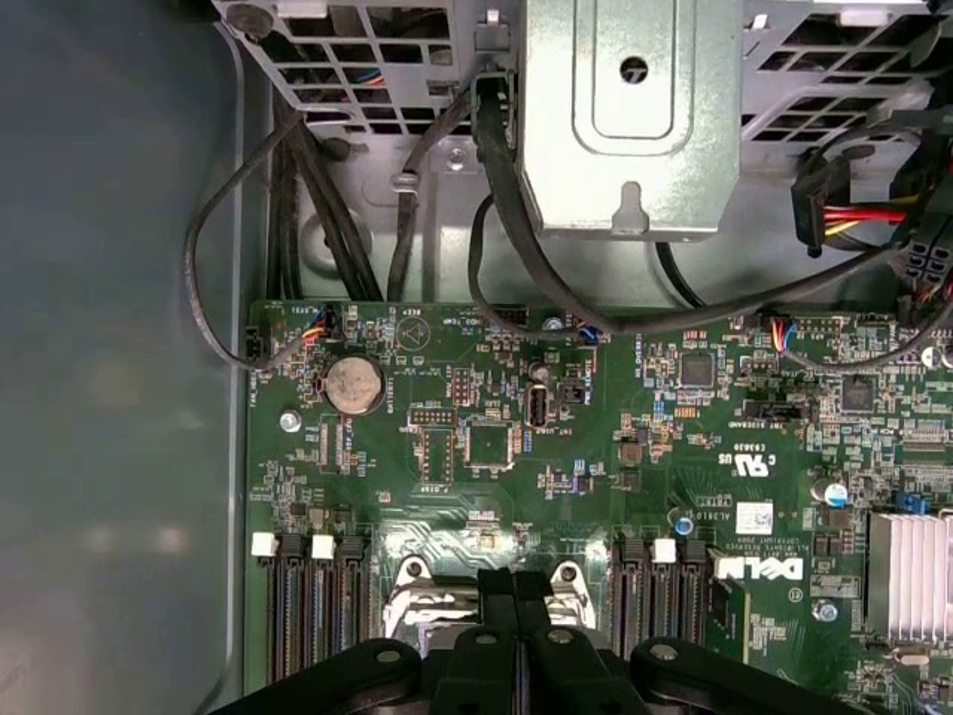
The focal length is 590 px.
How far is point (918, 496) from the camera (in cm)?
20.4
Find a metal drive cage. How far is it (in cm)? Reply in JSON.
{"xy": [633, 112], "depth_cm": 13.0}
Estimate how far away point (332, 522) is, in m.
0.213
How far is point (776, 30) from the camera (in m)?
0.143
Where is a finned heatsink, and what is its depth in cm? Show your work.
Location: (909, 572)
Edge pixels: (909, 516), (909, 641)
Apparent span = 641 − 516 = 125 px
Real span ≈ 4.4 cm
Depth = focal length × real span ÷ apparent span = 590 × 4.4 ÷ 125 = 20.8 cm
